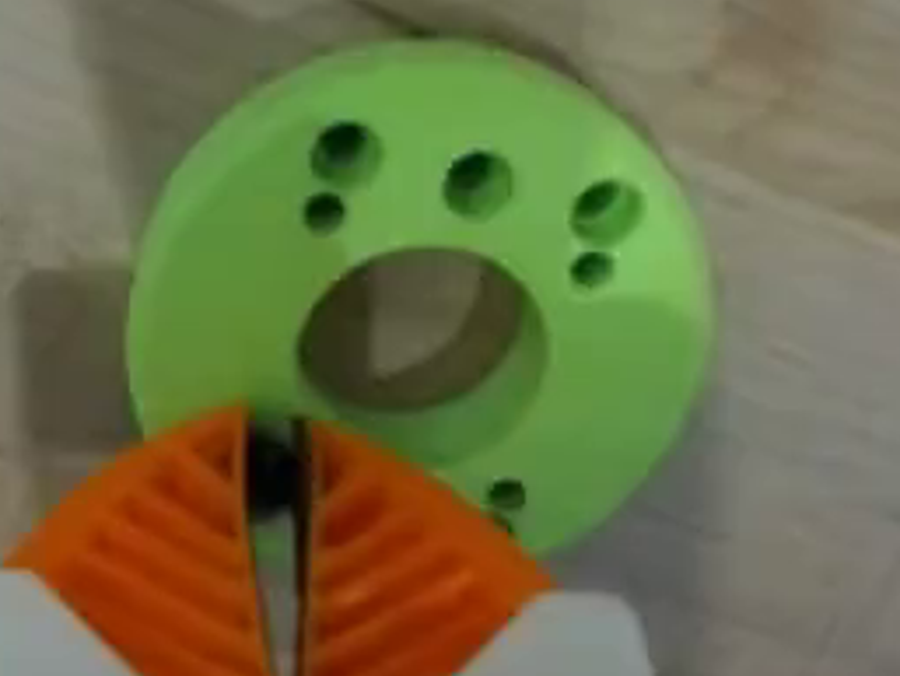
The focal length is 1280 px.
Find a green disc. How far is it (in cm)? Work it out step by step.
Position in the image: (421, 148)
Edges: (164, 192), (707, 358)
Apparent span = √((707 - 164)² + (358 - 192)²) = 568 px
True span ≈ 8.5 cm
Depth = focal length × true span / apparent span = 1280 × 8.5 / 568 = 19.2 cm
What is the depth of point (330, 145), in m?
0.182
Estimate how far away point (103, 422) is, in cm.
21.8
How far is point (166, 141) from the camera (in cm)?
19.5
